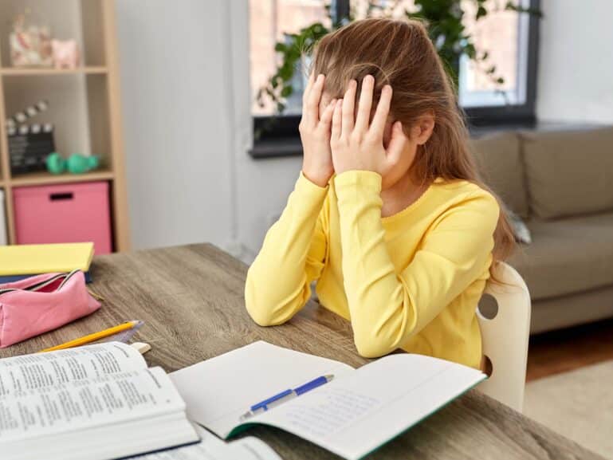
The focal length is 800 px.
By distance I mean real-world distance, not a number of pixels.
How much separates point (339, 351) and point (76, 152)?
2.28 metres

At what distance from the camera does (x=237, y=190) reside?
3377 millimetres

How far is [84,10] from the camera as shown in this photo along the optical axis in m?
2.92

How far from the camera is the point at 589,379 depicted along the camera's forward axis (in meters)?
2.53

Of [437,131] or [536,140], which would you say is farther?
[536,140]

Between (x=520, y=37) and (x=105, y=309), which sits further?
(x=520, y=37)

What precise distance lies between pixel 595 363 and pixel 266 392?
2077 mm

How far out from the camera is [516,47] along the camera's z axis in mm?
4172

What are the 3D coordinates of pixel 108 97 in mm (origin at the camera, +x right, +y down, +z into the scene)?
(-685, -456, 2736)

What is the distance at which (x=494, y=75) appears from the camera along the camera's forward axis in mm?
4057

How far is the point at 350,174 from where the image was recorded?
1073mm

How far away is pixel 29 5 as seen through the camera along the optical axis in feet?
9.42

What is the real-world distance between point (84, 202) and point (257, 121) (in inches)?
40.6

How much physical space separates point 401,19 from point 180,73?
6.79 ft

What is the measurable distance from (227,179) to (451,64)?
3.50ft

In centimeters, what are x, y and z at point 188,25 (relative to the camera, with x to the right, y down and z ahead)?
(-47, -81, 316)

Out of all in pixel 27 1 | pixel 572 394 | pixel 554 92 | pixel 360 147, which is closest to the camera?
pixel 360 147

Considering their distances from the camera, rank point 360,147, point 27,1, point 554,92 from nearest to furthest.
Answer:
point 360,147
point 27,1
point 554,92

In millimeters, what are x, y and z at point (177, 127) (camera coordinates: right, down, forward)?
(-522, -416, 3215)

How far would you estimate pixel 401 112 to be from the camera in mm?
1141

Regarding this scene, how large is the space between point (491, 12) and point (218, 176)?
162cm

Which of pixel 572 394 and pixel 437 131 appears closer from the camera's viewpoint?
pixel 437 131

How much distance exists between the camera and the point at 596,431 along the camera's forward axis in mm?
2172
